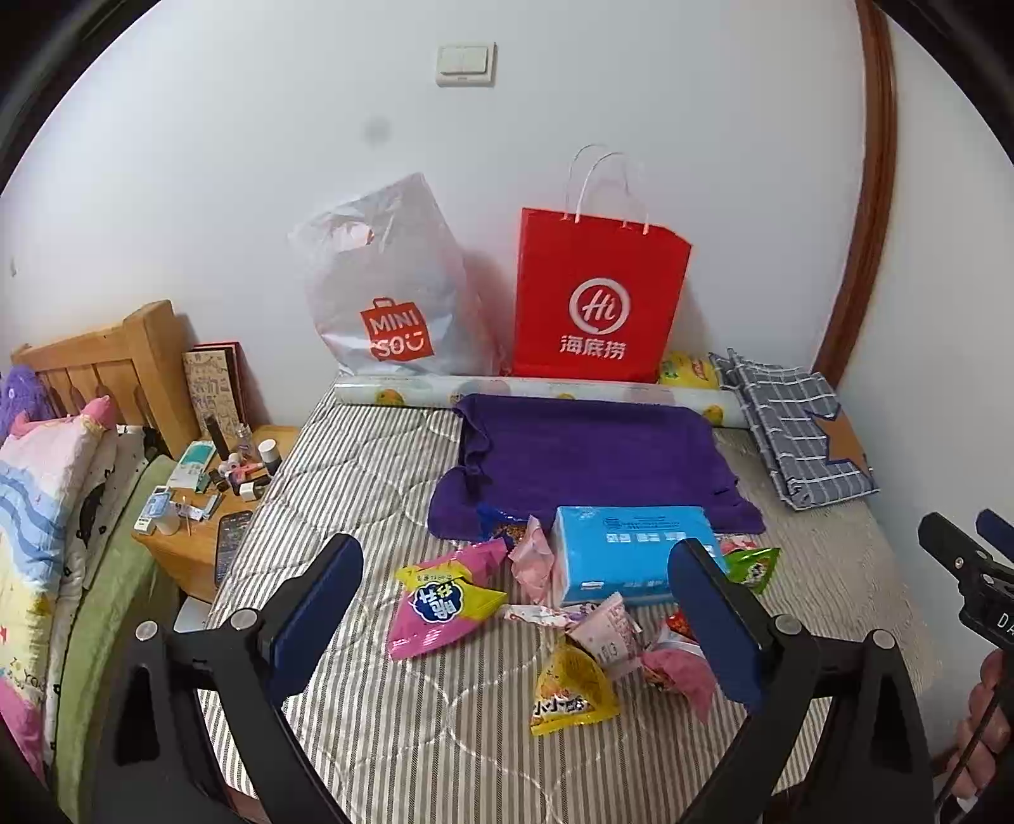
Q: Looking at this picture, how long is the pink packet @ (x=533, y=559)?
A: 6.9 cm
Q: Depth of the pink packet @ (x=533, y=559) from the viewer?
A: 32.5 cm
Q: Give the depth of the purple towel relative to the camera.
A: 49.1 cm
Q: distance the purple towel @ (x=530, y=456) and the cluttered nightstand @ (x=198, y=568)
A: 59.2 cm
